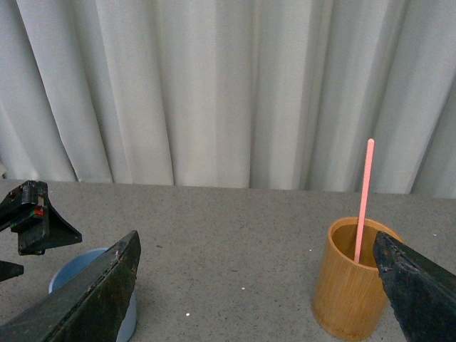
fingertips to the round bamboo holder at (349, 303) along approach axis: 12.3 cm
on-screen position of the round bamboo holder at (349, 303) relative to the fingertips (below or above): below
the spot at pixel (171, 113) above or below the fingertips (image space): above
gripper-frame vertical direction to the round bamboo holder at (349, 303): down
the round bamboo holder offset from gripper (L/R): 12.6 cm to the right
